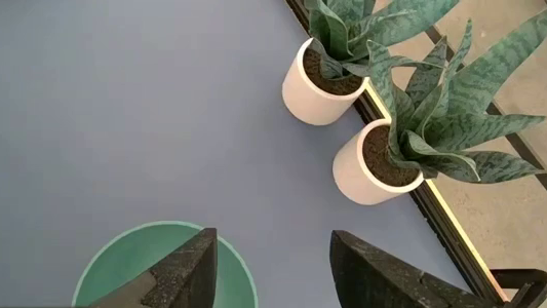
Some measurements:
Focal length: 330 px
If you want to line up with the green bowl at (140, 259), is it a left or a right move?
Left
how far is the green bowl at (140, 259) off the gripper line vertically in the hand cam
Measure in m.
Down: 0.121 m
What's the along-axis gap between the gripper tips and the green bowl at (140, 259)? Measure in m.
0.176 m
